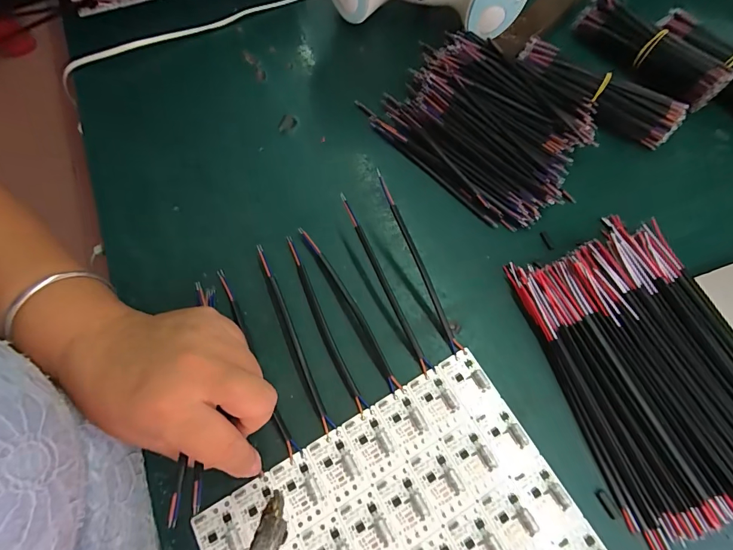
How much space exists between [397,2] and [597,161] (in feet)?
0.83

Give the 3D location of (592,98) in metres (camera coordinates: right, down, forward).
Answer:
(0.197, -0.154, 0.328)

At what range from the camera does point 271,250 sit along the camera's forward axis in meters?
0.29

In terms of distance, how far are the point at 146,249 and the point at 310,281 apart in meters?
0.13

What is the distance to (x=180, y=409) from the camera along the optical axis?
0.18m

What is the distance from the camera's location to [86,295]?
22.7cm

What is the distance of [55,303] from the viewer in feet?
0.71

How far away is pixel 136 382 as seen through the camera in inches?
7.41

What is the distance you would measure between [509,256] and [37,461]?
29.8 cm

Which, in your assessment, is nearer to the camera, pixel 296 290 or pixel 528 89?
pixel 296 290

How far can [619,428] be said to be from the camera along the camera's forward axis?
0.790ft

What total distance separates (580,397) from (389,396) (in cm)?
12.8

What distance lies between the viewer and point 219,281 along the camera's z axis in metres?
0.28

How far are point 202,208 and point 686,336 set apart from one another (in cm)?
36.4

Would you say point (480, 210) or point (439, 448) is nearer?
point (439, 448)

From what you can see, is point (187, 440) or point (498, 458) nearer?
point (187, 440)

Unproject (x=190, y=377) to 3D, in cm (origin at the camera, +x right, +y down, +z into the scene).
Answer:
(-9.0, 5.2, 19.2)

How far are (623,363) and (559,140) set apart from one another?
185 millimetres

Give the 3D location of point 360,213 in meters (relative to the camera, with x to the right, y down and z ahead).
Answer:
(-0.005, -0.051, 0.311)

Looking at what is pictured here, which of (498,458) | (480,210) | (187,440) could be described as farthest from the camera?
(480,210)

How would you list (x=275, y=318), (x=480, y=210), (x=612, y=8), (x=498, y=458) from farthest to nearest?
(x=612, y=8) → (x=480, y=210) → (x=275, y=318) → (x=498, y=458)

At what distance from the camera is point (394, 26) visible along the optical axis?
16.16 inches

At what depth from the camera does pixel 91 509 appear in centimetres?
19.9
